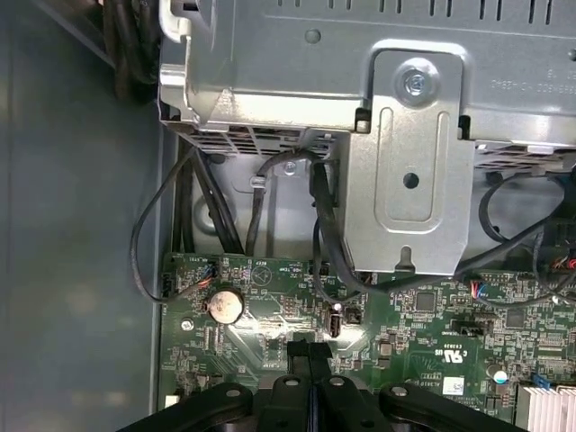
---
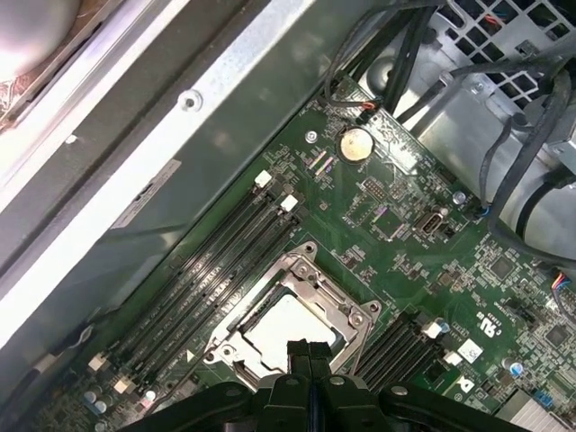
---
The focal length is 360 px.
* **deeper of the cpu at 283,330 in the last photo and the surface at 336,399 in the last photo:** cpu at 283,330 in the last photo
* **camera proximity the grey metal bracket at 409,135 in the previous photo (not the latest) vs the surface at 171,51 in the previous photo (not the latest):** surface at 171,51 in the previous photo (not the latest)
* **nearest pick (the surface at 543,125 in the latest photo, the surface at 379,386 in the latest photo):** surface at 543,125 in the latest photo
